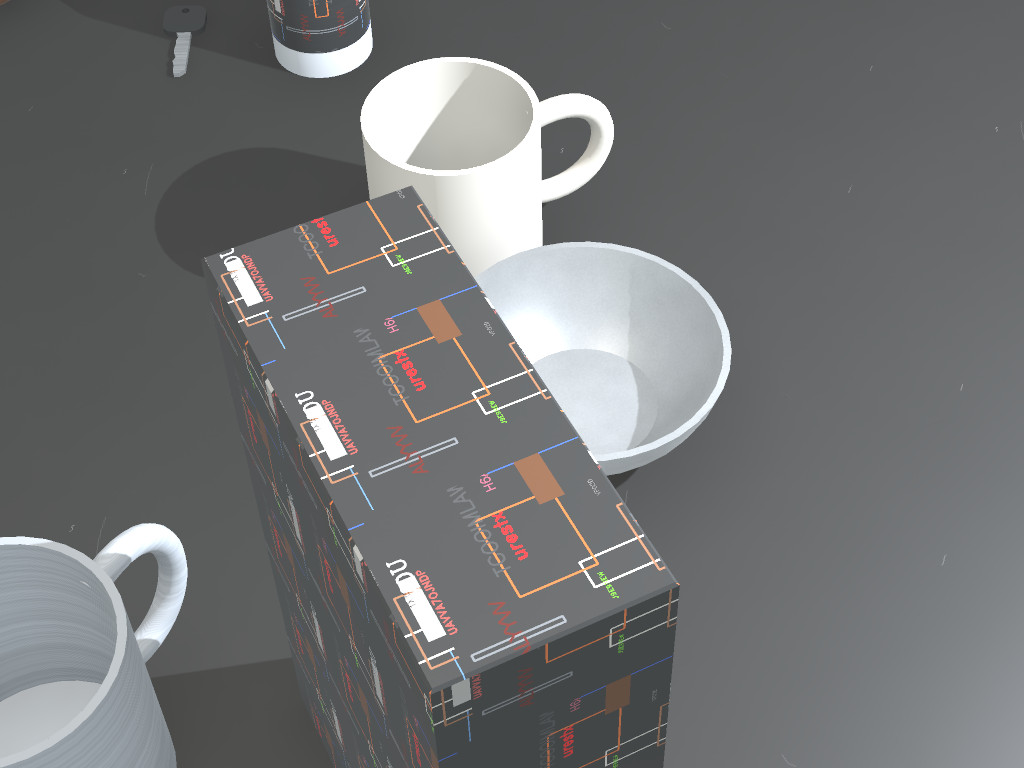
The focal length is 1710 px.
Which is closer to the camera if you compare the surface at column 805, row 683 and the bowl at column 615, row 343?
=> surface at column 805, row 683
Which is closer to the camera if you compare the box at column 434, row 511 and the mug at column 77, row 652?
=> box
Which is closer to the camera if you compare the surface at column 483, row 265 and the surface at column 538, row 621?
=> surface at column 538, row 621
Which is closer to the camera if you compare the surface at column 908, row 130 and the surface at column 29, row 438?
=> surface at column 29, row 438
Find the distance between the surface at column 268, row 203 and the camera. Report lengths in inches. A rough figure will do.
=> 31
